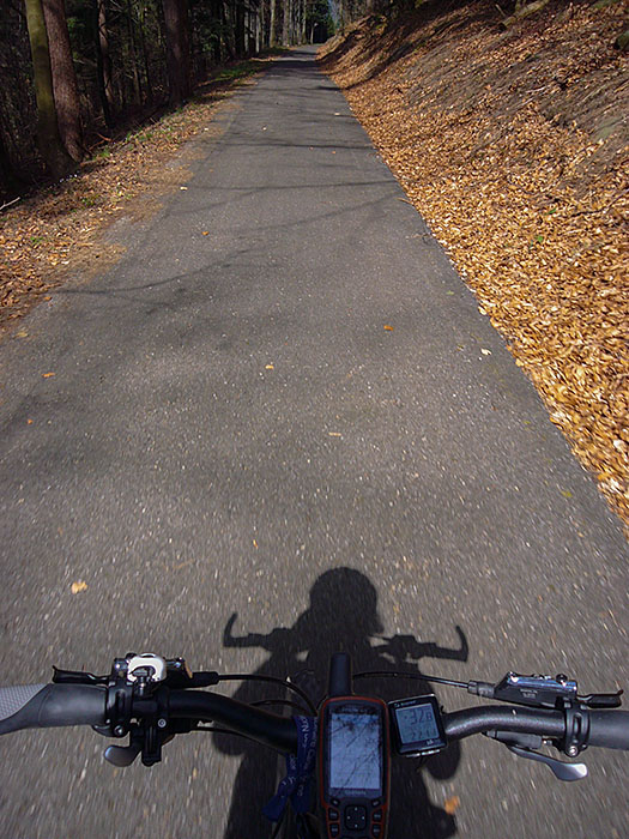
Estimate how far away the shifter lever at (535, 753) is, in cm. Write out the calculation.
Edge pixels: (497, 731), (583, 779)
Actual size ≈ 8.8 cm
Size in the image = √((583 - 497)² + (779 - 731)²) = 98 px
Focal length ≈ 680 px
Depth = focal length · actual size / size in the image = 680 · 8.8 / 98 = 61.1 cm
